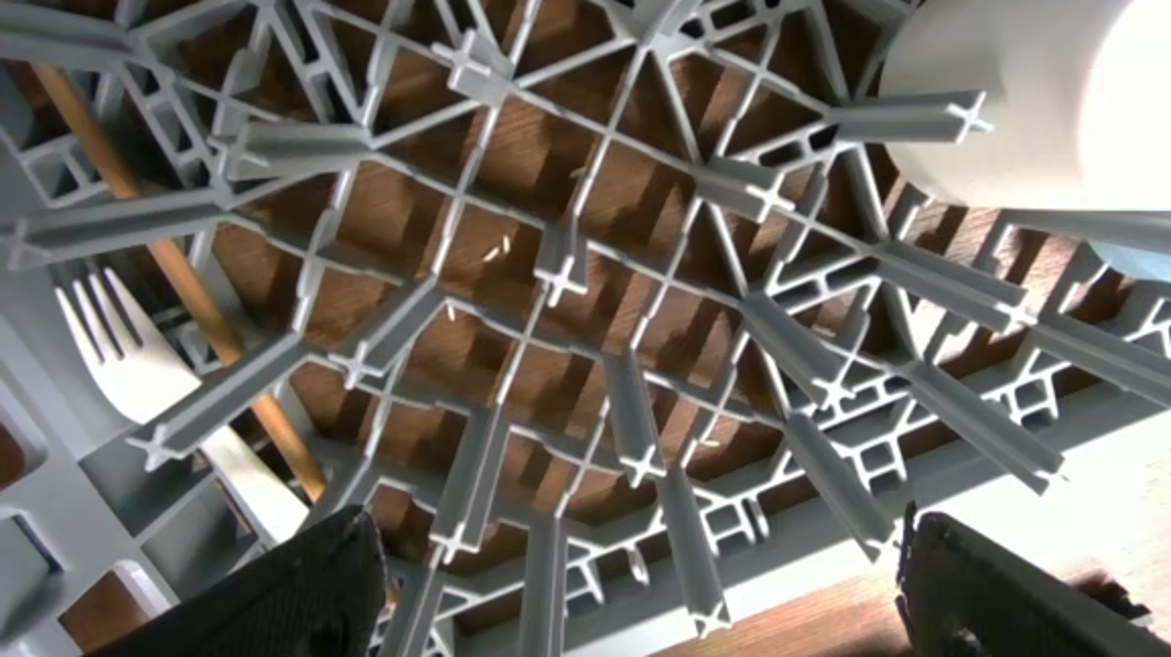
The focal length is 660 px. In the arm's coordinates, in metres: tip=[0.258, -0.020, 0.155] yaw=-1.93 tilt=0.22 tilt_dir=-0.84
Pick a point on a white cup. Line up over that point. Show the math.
White cup: at (1125, 49)
Spot straight below the gripper: (602, 296)
Offset right in the picture ≈ 0.108 m
Offset up in the picture ≈ 0.077 m
Picture right, in the arm's axes = (cos(yaw), sin(yaw)) = (cos(-1.93), sin(-1.93)) = (-0.352, -0.936)
Picture up, in the arm's axes = (-sin(yaw), cos(yaw)) = (0.936, -0.352)
Move = offset right × picture right + offset up × picture up = 0.108 × (-0.352, -0.936) + 0.077 × (0.936, -0.352) = (0.034, -0.128) m
Target = tip + move = (0.258, -0.020) + (0.034, -0.128) = (0.292, -0.148) m
Distance to move = √(0.034² + (-0.128)²) = 0.132 m
Lined up before moving (within 0.02 m)? 0.132 ≥ 0.02, so no
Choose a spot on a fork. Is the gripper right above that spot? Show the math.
Fork: at (136, 368)
Spot straight below the gripper: (602, 296)
Offset right in the picture ≈ -0.142 m
Offset up in the picture ≈ -0.008 m
Picture right, in the arm's axes = (cos(yaw), sin(yaw)) = (cos(-1.93), sin(-1.93)) = (-0.352, -0.936)
Picture up, in the arm's axes = (-sin(yaw), cos(yaw)) = (0.936, -0.352)
Move = offset right × picture right + offset up × picture up = -0.142 × (-0.352, -0.936) + (-0.008) × (0.936, -0.352) = (0.042, 0.136) m
Target = tip + move = (0.258, -0.020) + (0.042, 0.136) = (0.300, 0.116) m
Distance to move = √(0.042² + 0.136²) = 0.142 m
Lined up (within 0.02 m)? 0.142 ≥ 0.02, so no
